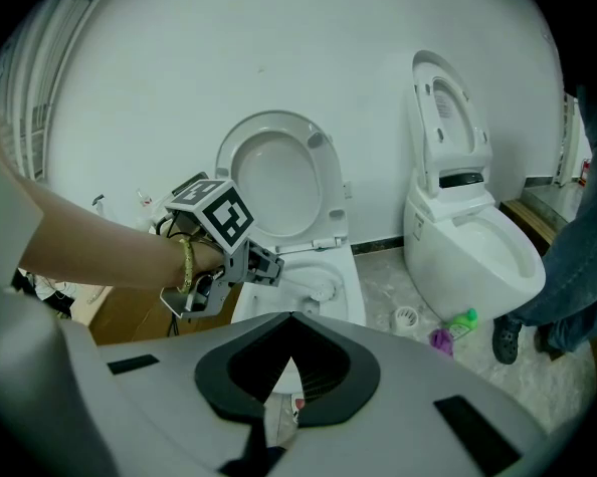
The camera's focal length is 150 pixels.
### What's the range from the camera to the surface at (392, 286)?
0.711 m

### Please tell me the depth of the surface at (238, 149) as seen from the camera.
0.349 m

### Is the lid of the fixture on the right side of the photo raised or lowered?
The lid is raised.

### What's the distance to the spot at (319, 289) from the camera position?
0.542 m

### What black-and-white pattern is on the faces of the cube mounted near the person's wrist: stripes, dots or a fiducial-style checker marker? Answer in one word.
Marker

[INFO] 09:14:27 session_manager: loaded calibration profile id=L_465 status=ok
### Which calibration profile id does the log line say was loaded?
L_465

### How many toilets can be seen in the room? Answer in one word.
Two

